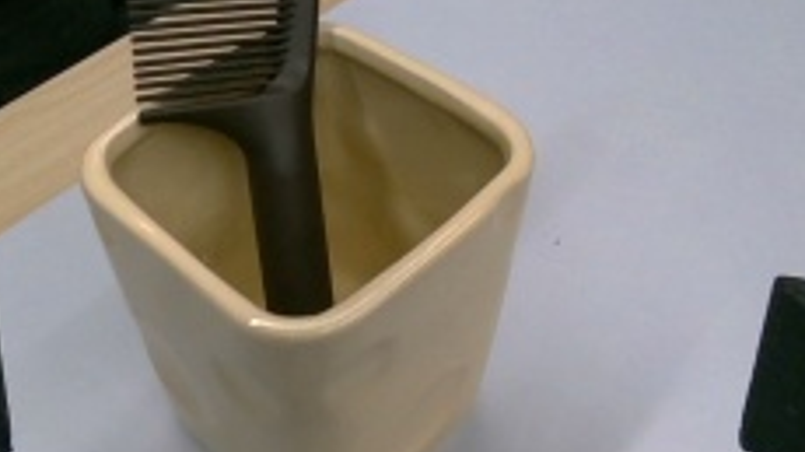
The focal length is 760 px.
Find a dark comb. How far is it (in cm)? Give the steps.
Pixel: (190, 26)
Edge pixels: (138, 98), (309, 92)
Span in pixels = sqrt((309 - 138)**2 + (98 - 92)**2) = 171 px
Real span ~ 4.0 cm
Depth = focal length * real span / span in pixels = 760 * 4.0 / 171 = 17.8 cm
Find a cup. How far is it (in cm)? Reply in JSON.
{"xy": [320, 397], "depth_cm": 15.7}
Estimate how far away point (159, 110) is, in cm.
17.8
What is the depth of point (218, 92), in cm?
17.9
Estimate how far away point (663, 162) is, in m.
0.317
